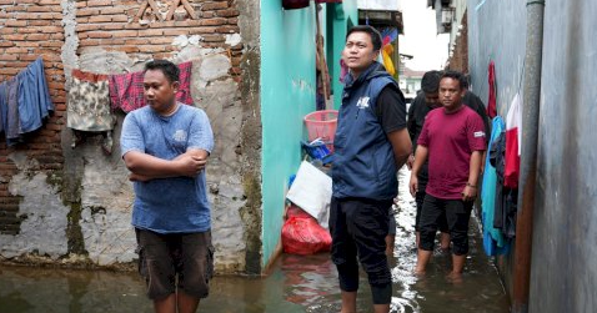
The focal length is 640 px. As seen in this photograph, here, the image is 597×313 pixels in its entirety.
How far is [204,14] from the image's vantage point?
5.78 meters

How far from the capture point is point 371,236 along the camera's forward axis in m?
4.02

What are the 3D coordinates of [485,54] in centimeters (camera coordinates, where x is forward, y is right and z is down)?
(828, 241, -132)

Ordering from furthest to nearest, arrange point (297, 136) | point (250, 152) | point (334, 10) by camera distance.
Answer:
point (334, 10)
point (297, 136)
point (250, 152)

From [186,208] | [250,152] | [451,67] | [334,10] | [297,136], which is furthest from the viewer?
[451,67]

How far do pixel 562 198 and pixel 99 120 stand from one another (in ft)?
14.1

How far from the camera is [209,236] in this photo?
419 cm

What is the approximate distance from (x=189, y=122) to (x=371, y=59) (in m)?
1.25

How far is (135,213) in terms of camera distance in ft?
13.3

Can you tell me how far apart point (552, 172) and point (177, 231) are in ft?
7.22

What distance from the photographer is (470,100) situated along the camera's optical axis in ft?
20.8

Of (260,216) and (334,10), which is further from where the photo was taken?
(334,10)

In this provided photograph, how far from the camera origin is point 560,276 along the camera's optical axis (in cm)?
289

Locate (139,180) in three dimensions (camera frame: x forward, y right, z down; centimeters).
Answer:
(391, -98, 15)

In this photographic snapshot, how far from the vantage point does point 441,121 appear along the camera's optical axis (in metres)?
5.60

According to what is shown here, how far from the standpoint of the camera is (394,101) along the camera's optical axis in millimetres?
3987

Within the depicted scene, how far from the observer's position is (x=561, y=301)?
9.34 ft

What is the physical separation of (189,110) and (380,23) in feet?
49.0

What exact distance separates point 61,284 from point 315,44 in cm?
567

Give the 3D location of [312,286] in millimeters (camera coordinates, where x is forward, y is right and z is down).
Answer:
(5584, 124, 1129)

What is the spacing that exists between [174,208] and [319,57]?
667cm

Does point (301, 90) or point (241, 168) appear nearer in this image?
point (241, 168)

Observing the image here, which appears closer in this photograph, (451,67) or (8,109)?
(8,109)
